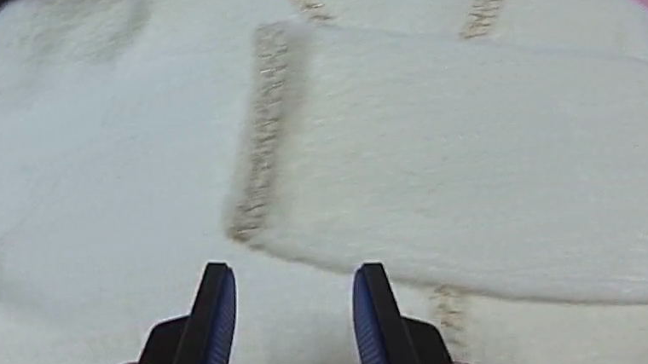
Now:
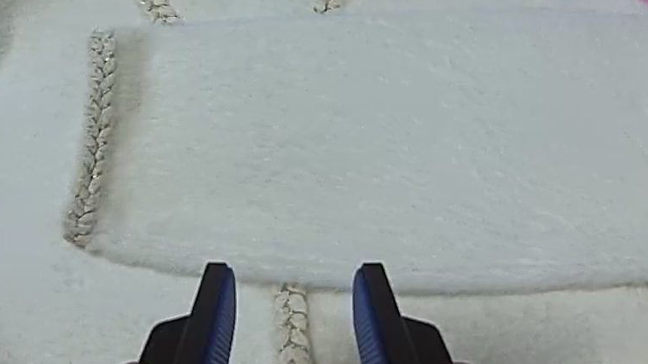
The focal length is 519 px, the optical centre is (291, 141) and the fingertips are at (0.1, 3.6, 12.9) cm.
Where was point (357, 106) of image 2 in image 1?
[505, 130]
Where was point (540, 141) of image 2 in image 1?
[643, 178]
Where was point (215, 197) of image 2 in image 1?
[381, 201]
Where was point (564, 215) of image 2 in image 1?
out of view
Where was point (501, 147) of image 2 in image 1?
[615, 180]
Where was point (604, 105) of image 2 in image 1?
out of view
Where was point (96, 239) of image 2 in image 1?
[262, 234]
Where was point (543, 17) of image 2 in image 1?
[647, 69]
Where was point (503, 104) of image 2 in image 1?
[617, 142]
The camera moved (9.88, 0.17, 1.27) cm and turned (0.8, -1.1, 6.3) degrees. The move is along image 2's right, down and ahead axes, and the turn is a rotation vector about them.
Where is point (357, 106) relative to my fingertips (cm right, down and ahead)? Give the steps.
Same point in image 1: (505, 130)
Lens distortion: too large to triangulate
Depth by eye: about 28.4 cm
Right of the camera = (x - centre x) * depth / focal length = (357 - 291) * 28.4 / 519 = 3.6 cm
Down from the camera = (y - centre y) * depth / focal length = (106 - 141) * 28.4 / 519 = -1.9 cm
From the fingertips = (right, down, depth) - fingertips = (3.6, -1.9, 28.4) - (0.1, 3.6, 12.9) = (3.5, -5.5, 15.5) cm
If I closed now, would that point be between the fingertips? no
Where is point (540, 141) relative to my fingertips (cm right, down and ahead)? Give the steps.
Same point in image 1: (643, 178)
Lens distortion: too large to triangulate
Depth by eye: about 26.2 cm
Right of the camera: about 13.7 cm
Down from the camera: about 0.0 cm
From the fingertips = (right, down, depth) - fingertips = (13.7, 0.0, 26.2) - (0.1, 3.6, 12.9) = (13.6, -3.6, 13.3) cm
If I closed now, would that point be between the fingertips? no
